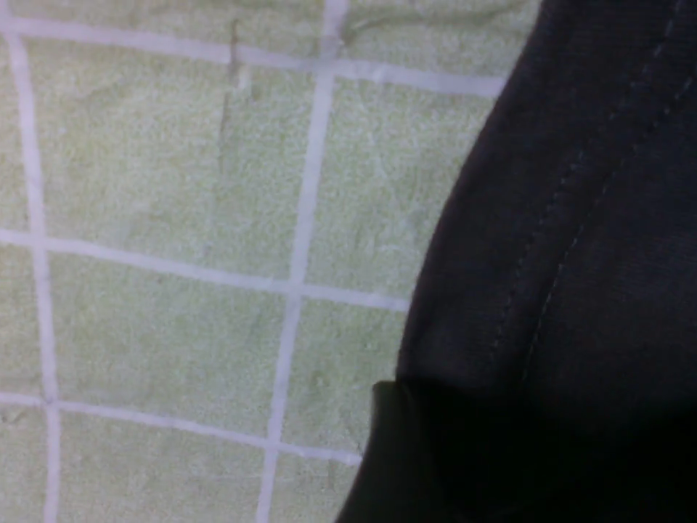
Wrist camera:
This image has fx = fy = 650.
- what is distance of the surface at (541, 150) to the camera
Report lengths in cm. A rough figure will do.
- 10 centimeters
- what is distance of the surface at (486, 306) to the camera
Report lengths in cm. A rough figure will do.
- 11 centimeters
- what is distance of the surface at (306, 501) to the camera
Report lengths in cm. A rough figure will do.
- 15 centimeters
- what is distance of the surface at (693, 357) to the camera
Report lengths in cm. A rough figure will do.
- 11 centimeters
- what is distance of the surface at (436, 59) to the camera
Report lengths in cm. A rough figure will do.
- 10 centimeters
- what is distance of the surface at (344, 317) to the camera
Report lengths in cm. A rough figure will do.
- 12 centimeters
